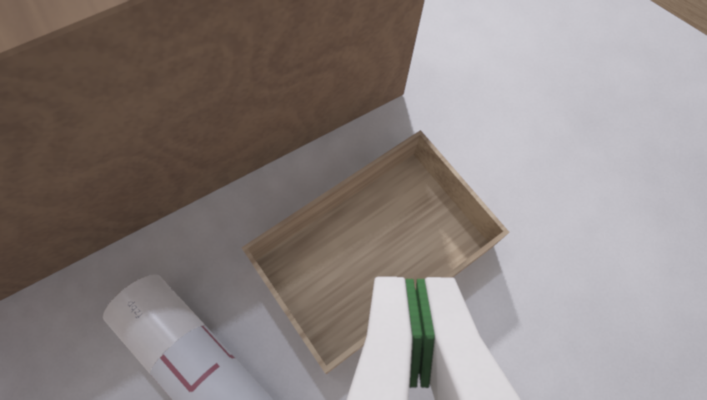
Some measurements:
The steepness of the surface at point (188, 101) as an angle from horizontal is 90 degrees.
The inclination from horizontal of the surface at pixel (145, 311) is 11 degrees.
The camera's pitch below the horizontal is 69 degrees.
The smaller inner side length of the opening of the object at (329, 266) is 45 millimeters.
